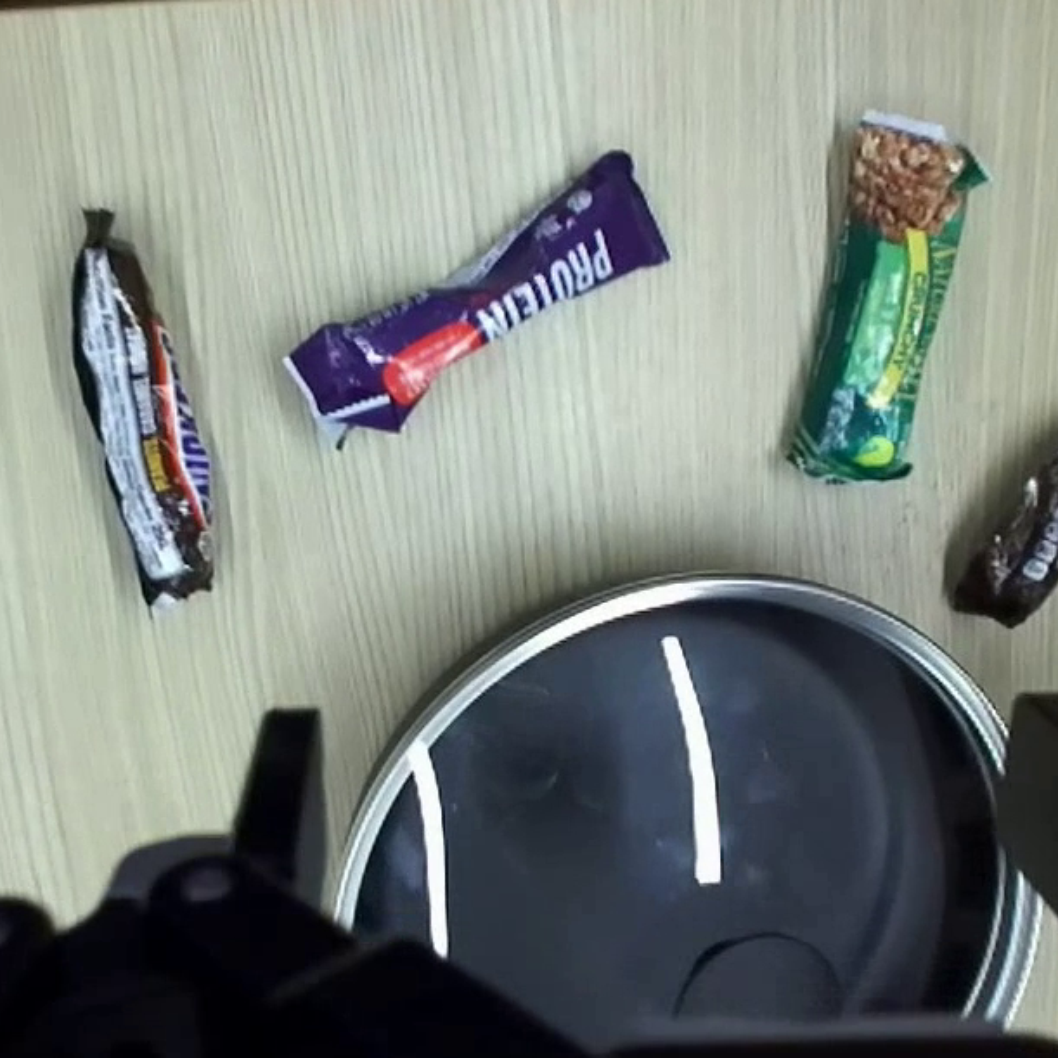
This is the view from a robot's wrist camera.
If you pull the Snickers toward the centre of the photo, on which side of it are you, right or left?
Right.
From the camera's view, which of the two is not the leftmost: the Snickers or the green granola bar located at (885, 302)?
The green granola bar.
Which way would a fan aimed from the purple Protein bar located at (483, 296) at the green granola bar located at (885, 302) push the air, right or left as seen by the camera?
Right.
